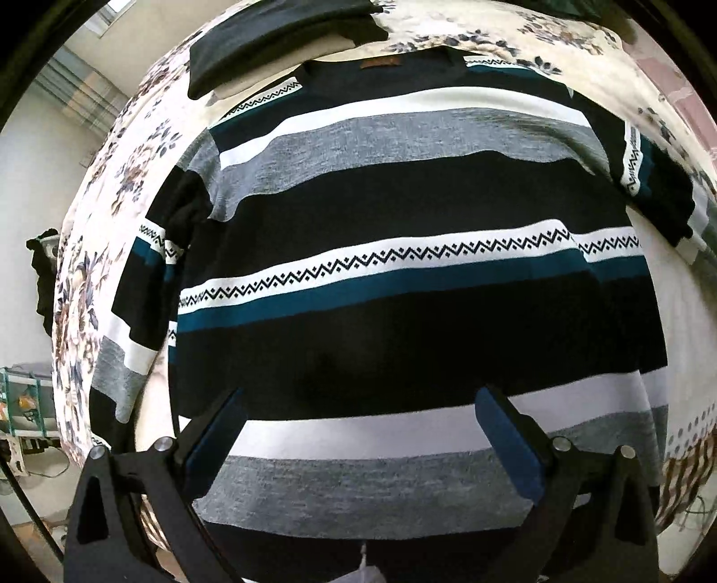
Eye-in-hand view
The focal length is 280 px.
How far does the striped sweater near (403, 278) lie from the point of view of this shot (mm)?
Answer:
158
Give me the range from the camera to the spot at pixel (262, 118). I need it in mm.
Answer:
252
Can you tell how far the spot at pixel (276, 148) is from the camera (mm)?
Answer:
231
